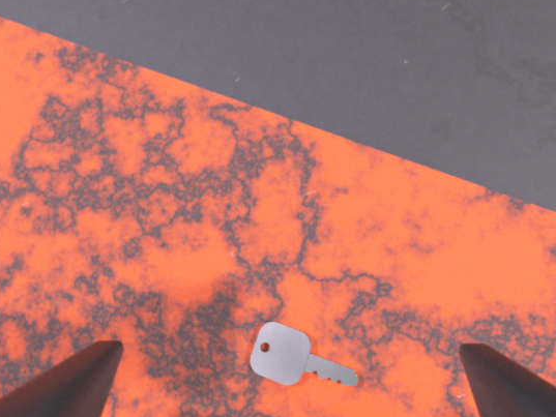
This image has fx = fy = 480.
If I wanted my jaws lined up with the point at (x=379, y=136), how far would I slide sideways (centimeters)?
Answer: I'd say 3.7 centimeters to the right.
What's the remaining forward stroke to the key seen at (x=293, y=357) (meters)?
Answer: Estimated 0.065 meters.
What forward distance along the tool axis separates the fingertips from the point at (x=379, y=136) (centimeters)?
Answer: Around 11.7 centimeters to go.
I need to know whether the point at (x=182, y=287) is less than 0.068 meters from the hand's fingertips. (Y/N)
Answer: N.
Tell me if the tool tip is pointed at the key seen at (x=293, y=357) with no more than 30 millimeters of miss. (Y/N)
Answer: N.
